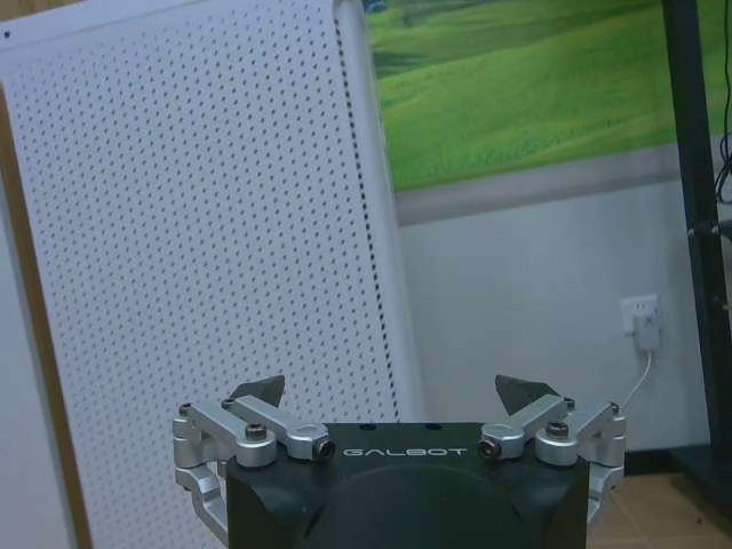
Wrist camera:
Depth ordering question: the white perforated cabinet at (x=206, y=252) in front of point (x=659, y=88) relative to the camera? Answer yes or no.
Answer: Yes
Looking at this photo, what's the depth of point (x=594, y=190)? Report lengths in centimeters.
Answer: Roughly 105.3 cm
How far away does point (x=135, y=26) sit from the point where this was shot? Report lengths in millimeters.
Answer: Roughly 632 mm
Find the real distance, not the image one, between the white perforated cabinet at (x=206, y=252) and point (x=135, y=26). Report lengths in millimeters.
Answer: Roughly 335 mm
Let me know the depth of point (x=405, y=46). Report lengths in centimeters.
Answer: Roughly 108.7 cm
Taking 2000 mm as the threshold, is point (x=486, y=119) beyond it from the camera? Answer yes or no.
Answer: No
